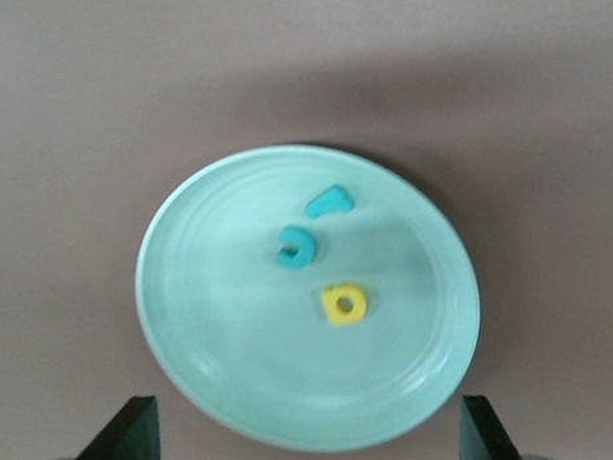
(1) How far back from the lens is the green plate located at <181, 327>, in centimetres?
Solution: Estimated at 32.1 cm.
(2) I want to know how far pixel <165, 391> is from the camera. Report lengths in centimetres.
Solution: That's 36.7 cm.
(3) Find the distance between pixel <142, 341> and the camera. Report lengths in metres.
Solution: 0.353 m, roughly.
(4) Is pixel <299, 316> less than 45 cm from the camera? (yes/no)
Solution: Yes
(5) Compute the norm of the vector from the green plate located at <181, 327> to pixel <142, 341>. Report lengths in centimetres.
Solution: ~5.0 cm
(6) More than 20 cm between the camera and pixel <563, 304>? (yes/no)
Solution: Yes
